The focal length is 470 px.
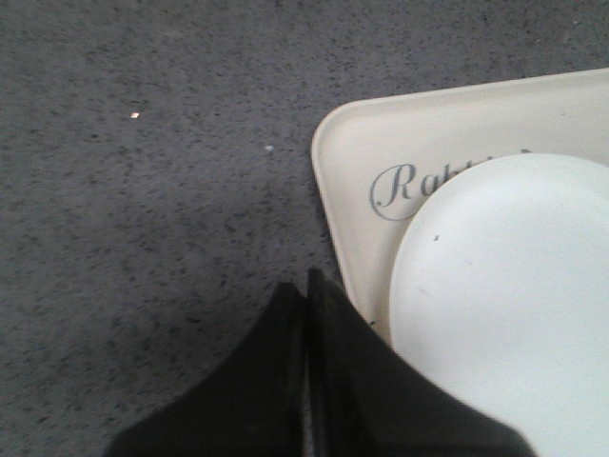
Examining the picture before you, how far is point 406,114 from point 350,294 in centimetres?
11.2

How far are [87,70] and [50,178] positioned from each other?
67 millimetres

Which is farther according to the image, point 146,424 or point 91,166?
point 91,166

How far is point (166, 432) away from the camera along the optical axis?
0.191ft

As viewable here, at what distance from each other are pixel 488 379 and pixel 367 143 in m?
0.14

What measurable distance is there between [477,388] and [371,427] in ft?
0.62

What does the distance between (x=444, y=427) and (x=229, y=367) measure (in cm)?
3.5

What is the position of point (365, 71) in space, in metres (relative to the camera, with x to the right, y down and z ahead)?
(0.037, -0.082, 0.283)

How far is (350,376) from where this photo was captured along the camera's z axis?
74 mm

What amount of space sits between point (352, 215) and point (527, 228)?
95 millimetres

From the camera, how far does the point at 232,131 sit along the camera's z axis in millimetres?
262

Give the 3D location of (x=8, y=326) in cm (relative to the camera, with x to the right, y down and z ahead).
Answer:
(-13.7, 5.5, 21.6)

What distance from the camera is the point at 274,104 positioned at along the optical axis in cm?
27.0

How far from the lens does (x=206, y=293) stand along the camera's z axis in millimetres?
230

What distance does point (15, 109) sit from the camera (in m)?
0.25

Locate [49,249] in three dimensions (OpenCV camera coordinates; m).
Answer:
(-0.125, 0.021, 0.230)

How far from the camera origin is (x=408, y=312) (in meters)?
0.23

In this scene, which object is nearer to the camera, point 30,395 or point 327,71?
point 30,395

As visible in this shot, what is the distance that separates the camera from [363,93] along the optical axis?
10.91 inches

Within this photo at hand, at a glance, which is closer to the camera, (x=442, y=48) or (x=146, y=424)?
(x=146, y=424)

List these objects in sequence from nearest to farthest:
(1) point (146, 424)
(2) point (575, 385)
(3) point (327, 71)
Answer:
(1) point (146, 424) → (2) point (575, 385) → (3) point (327, 71)

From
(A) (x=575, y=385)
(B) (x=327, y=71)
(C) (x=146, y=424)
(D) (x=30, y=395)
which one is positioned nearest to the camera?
(C) (x=146, y=424)

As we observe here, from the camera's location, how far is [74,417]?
20.6 cm
